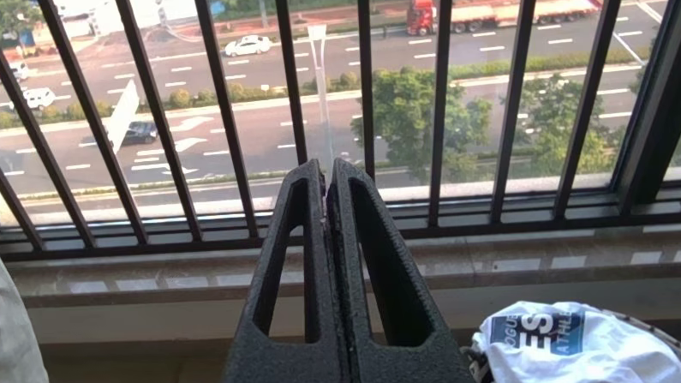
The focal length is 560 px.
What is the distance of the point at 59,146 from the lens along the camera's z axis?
114.9 cm

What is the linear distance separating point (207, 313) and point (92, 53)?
64.7 cm

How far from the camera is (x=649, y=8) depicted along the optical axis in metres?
0.982

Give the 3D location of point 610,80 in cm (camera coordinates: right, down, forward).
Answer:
(48.6, -20.1, 107.3)

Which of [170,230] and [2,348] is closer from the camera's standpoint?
[2,348]

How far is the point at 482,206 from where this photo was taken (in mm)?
1236

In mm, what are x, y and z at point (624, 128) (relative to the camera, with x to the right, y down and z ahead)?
(546, -123, 1149)

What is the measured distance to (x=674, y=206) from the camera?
1204mm

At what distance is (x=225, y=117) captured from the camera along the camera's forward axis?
1.078 m

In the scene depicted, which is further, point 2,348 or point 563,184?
point 563,184

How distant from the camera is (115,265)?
126.6cm

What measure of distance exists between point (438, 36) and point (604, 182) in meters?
0.522

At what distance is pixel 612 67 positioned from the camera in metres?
1.054

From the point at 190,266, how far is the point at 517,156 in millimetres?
752

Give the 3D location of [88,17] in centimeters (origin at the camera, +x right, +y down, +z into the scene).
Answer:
(-45.9, -31.7, 96.7)

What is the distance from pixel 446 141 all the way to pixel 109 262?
0.818 metres

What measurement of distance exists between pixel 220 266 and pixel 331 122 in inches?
16.73

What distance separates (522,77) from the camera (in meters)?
1.033

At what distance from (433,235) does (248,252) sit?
1.355ft

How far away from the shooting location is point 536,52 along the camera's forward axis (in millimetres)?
1023
